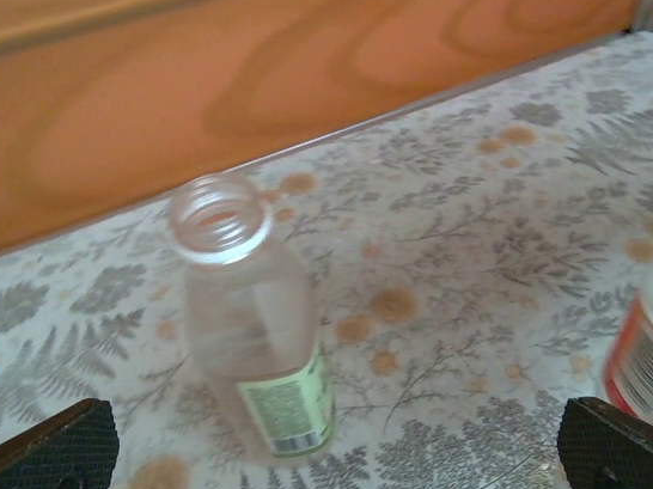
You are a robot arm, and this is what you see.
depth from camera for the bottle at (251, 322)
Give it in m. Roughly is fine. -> 0.20 m.
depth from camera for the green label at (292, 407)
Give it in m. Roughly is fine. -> 0.23 m.
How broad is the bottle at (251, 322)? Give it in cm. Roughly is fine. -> 6 cm.
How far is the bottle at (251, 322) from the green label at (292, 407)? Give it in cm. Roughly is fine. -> 6 cm.
